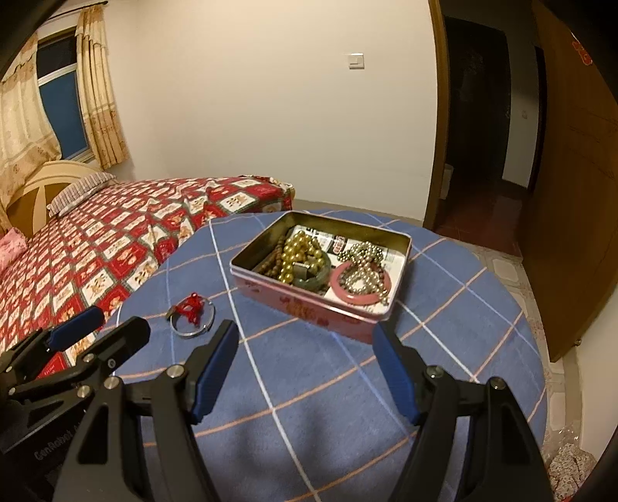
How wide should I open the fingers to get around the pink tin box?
I'd estimate 8.0 inches.

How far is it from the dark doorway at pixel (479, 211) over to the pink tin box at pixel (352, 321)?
It's about 82.2 inches.

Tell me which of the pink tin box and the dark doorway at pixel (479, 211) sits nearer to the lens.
The pink tin box.

